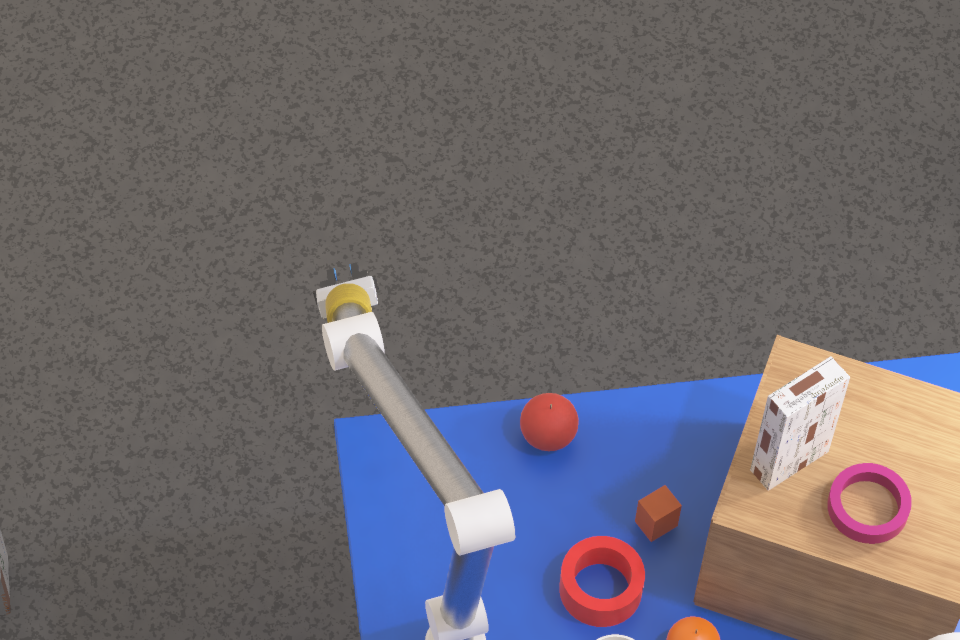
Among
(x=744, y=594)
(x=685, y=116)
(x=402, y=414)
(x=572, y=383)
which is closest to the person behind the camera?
(x=402, y=414)

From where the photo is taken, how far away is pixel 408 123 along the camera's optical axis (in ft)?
15.828

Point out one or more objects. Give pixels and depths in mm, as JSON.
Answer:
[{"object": "box", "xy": [799, 423], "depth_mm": 3135}]

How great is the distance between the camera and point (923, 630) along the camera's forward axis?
3.259 meters

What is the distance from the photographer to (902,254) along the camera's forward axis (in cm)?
469.6

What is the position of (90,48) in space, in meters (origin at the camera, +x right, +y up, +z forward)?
(-0.742, 0.517, 4.898)

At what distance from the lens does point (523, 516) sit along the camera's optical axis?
3.485 meters

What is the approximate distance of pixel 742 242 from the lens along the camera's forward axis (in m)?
4.701

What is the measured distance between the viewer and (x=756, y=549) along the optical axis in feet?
10.629

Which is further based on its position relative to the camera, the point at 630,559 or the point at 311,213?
the point at 311,213

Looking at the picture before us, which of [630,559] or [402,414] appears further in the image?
[630,559]

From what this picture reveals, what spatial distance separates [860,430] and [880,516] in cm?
12.5

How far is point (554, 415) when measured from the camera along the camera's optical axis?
137.26 inches

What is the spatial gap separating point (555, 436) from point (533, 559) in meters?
0.170

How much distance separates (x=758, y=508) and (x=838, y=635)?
0.781ft

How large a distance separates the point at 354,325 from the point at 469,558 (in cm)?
40.6

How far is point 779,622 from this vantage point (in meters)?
3.377

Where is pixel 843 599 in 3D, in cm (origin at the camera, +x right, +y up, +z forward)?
(46.2, -35.5, 326.6)
